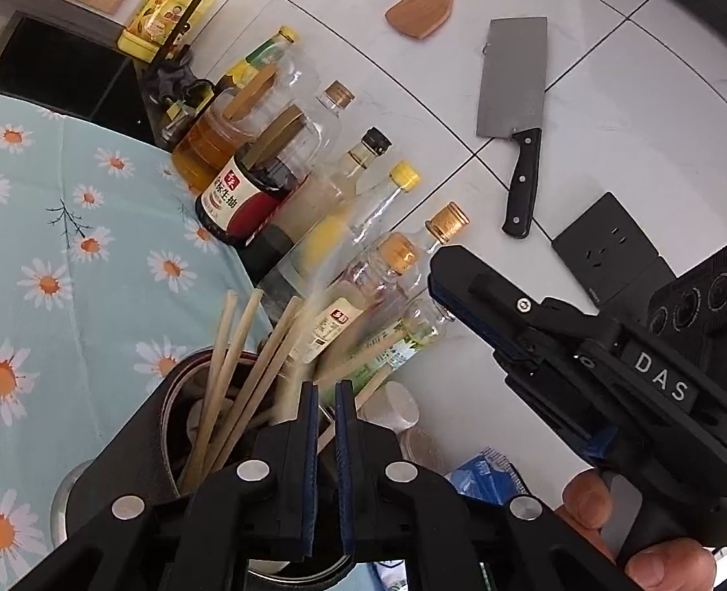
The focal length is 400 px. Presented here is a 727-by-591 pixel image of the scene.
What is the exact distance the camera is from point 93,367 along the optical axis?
259 millimetres

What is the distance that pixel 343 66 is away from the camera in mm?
553

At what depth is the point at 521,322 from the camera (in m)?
0.138

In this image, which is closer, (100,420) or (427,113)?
(100,420)

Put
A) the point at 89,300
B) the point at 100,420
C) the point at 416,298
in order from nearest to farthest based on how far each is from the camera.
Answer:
the point at 100,420
the point at 89,300
the point at 416,298

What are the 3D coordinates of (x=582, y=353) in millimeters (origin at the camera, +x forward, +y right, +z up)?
(110, 68, -18)

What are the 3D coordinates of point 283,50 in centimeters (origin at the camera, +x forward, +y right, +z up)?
(55.5, -12.2, 39.9)

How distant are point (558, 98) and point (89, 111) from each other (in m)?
0.963

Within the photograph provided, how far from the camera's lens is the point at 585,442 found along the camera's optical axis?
145 millimetres

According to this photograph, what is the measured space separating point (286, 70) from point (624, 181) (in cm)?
46.1

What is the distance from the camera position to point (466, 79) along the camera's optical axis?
45.0cm

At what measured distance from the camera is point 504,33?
0.411 meters

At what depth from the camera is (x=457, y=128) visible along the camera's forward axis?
454 mm

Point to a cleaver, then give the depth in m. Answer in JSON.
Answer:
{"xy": [513, 99], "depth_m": 0.405}

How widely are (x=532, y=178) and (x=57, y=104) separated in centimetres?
97.0

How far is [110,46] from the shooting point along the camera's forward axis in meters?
0.641

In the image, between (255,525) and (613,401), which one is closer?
(255,525)

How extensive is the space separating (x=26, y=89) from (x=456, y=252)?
0.972 meters
